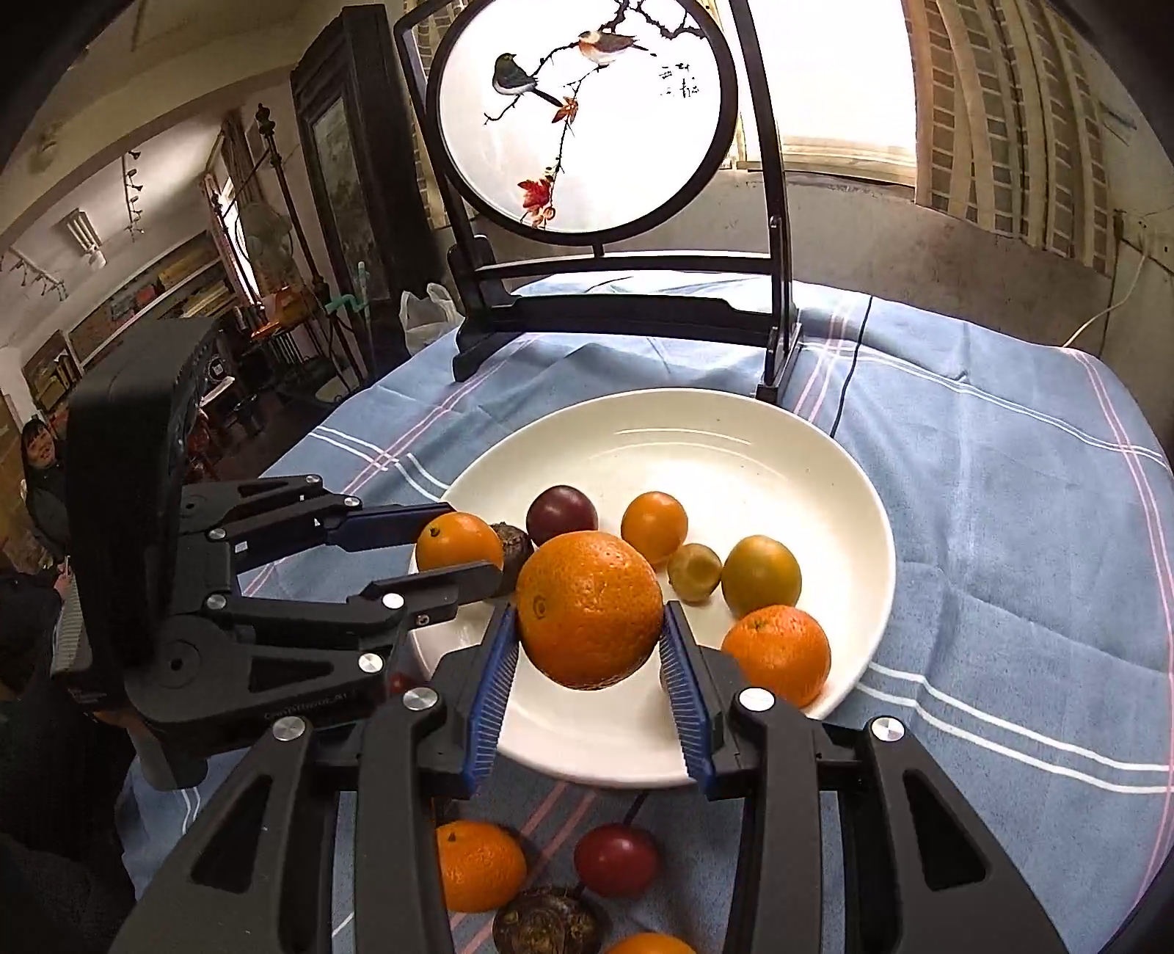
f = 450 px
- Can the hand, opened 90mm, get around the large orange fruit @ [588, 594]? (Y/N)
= Y.
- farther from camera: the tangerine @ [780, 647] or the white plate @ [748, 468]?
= white plate
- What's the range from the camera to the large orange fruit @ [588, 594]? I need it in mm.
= 108
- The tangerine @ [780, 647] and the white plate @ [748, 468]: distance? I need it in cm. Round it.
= 15
